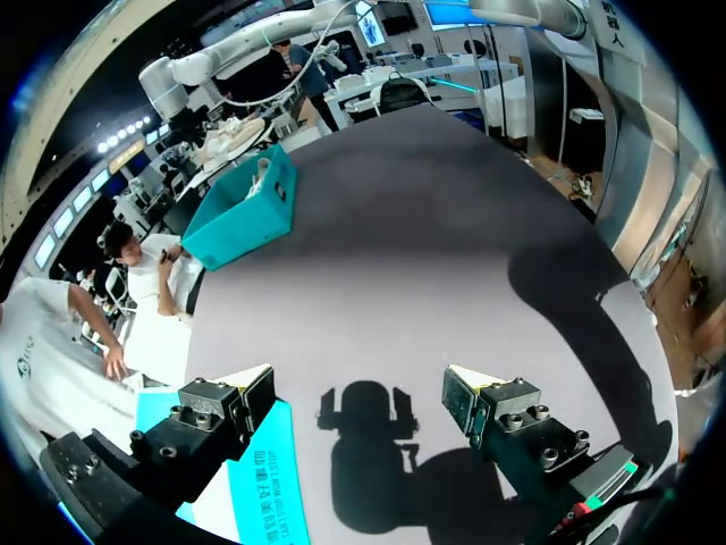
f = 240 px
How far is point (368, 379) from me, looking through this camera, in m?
It's roughly 0.321m from the lens.

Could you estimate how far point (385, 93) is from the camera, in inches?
It's about 52.2in away.

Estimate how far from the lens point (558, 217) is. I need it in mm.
That's 347mm.

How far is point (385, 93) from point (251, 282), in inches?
Straight line: 62.7in.

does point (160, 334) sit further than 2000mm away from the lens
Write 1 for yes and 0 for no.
0

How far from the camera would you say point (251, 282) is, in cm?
Looks like 53.3cm.

